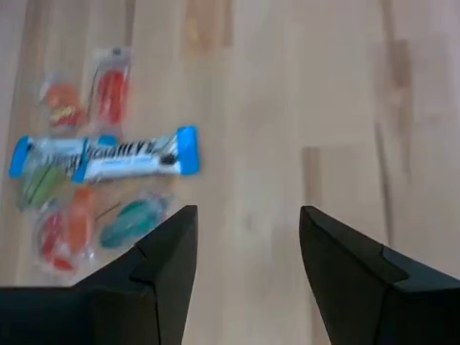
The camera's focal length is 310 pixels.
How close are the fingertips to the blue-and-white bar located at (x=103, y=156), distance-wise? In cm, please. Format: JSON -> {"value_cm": 14.4}
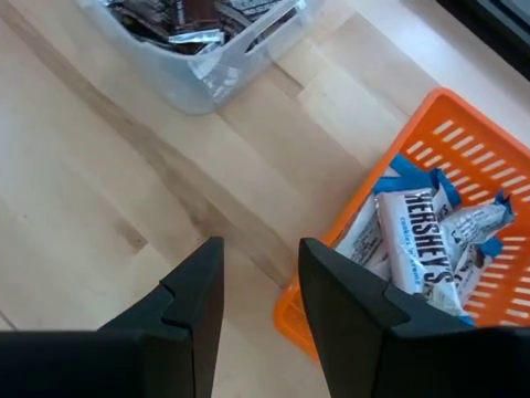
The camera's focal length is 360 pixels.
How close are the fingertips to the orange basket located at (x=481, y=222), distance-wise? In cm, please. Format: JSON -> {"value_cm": 15.6}
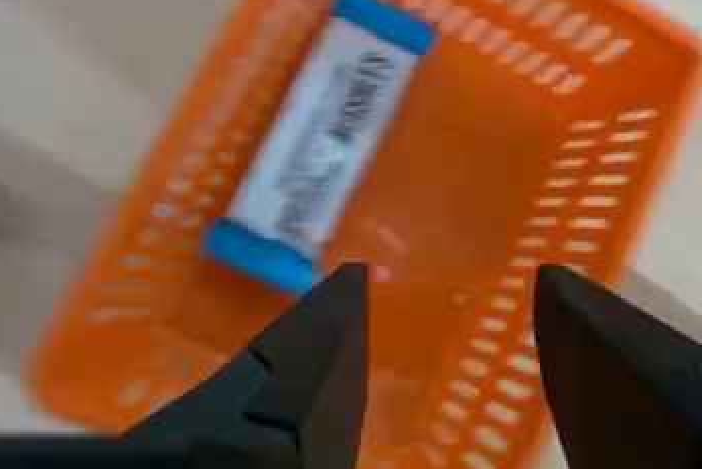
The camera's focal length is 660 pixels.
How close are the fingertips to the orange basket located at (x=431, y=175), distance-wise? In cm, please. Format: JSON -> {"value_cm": 10.7}
